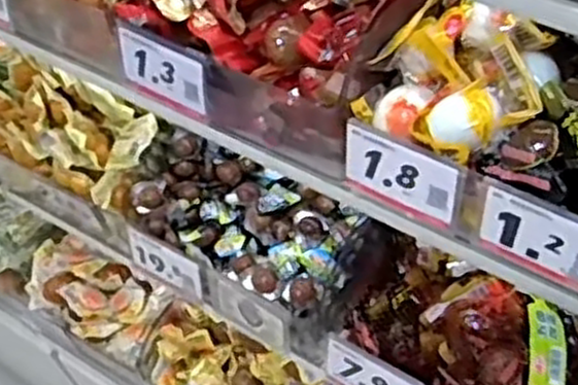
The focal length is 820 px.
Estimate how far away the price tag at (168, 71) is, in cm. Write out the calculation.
Opposite edges: (119, 24), (206, 116)
Physical size ≈ 11.3 cm
Apparent size = √((206 − 119)² + (116 − 24)²) = 127 px
Distance = focal length × physical size ÷ apparent size = 820 × 11.3 ÷ 127 = 73.0 cm
